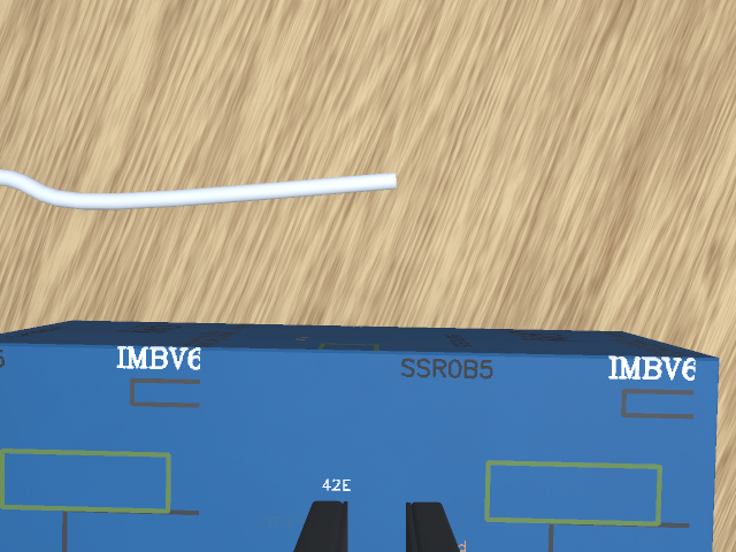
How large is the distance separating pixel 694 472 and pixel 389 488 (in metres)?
0.086

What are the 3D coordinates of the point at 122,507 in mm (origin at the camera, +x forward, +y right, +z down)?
(142, -71, 67)

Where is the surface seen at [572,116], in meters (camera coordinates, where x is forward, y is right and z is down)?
(0.192, 0.080, -0.062)

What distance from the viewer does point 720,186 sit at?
0.629 ft

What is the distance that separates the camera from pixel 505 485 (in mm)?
140

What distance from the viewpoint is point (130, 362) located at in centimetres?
14.1

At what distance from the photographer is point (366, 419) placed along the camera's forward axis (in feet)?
0.459

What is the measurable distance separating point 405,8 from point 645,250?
0.133 m

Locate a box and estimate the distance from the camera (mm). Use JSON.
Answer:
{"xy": [353, 432], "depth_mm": 140}

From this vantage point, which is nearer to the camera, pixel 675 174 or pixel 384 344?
pixel 384 344

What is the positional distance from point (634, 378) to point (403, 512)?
0.075 meters

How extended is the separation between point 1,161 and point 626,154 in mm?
246

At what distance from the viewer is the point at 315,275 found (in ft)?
0.641

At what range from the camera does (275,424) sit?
14.0 cm

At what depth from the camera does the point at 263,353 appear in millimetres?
140

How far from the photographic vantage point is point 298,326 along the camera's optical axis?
0.192 m
